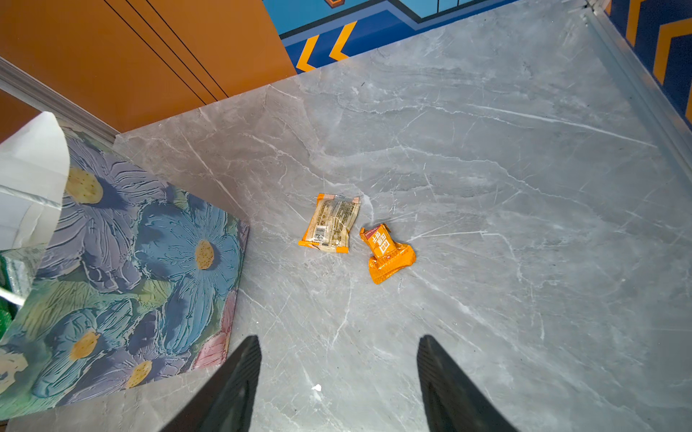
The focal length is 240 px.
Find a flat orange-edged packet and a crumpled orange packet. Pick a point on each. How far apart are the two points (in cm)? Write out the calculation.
Flat orange-edged packet: at (333, 222), depth ≈ 37.5 cm
Crumpled orange packet: at (387, 252), depth ≈ 34.2 cm
Offset across the image ≈ 8.6 cm
Depth offset = 37.5 - 34.2 = 3.3 cm
Total distance = √(offset across the image² + depth offset²) = √(8.6² + 3.3²) = 9.2 cm
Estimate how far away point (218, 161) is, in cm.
54.6
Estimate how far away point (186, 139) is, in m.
0.612
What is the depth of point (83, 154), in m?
0.200
